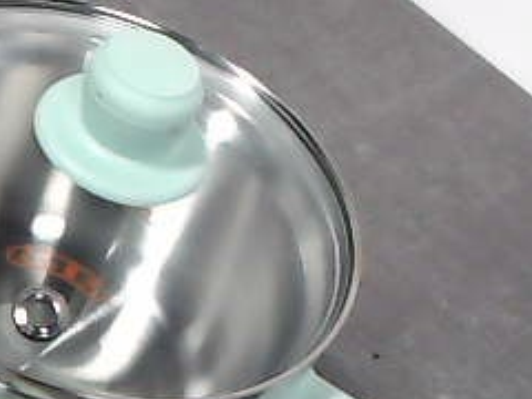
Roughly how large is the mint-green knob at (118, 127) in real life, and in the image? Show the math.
True size ≈ 4.4 cm
Edge pixels: (115, 35), (122, 203)
Size in the image = √((122 − 115)² + (203 − 35)²) = 168 px
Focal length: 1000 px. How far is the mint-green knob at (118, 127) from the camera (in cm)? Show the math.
Depth = focal length × true size ÷ size in the image = 1000 × 4.4 ÷ 168 = 26.2 cm
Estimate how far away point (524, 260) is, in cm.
57.6
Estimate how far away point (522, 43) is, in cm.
69.3
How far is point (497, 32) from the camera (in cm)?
70.1
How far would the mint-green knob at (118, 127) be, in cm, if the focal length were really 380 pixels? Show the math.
Depth = focal length × true size ÷ size in the image = 380 × 4.4 ÷ 168 = 10.0 cm
